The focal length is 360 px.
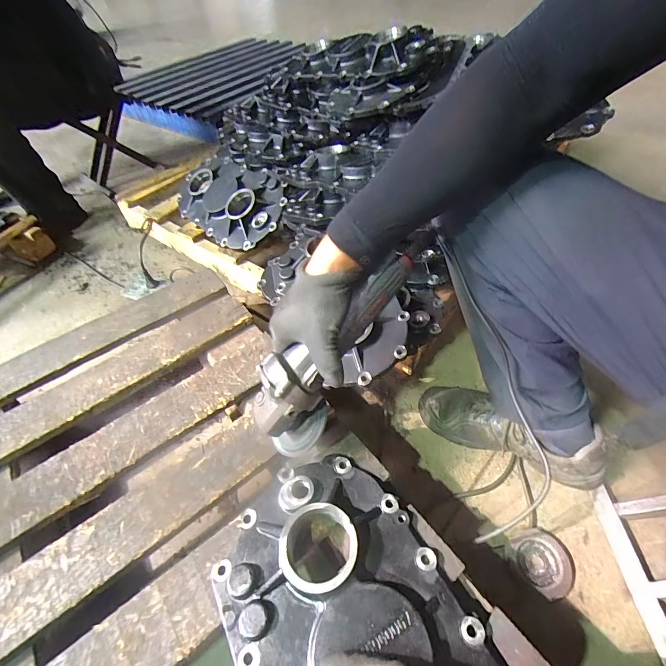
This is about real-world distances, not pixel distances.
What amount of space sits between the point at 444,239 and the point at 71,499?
0.604 metres

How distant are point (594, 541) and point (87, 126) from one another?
182.6cm

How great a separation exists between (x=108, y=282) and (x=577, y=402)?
113.4 cm

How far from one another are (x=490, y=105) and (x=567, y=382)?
1.203ft

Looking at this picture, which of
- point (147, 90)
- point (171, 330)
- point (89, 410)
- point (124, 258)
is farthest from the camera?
point (147, 90)

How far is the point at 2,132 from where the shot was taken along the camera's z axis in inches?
36.63

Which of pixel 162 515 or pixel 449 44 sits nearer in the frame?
pixel 162 515

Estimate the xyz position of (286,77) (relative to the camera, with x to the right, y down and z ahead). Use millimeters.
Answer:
(-120, -659, 917)

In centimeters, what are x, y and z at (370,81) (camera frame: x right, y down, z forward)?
(8.0, -53.3, 75.3)

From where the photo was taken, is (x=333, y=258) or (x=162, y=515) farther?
(x=162, y=515)

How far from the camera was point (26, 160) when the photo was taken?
102.9 cm

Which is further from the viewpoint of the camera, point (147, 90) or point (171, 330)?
point (147, 90)

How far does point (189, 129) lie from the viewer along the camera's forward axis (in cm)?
171.0

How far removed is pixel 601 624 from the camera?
46.8 cm

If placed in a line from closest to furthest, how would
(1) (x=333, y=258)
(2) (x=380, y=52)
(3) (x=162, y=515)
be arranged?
1. (1) (x=333, y=258)
2. (3) (x=162, y=515)
3. (2) (x=380, y=52)

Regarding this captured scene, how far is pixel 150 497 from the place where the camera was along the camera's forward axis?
48.5 cm

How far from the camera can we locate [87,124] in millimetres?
1288

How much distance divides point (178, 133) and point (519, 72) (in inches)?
75.97

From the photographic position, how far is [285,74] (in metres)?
0.921

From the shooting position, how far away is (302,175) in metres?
0.771

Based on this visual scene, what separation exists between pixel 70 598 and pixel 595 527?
28.24 inches

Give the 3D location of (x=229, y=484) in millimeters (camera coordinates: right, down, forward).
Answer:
(-142, 208, 489)

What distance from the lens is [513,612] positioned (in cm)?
47.9
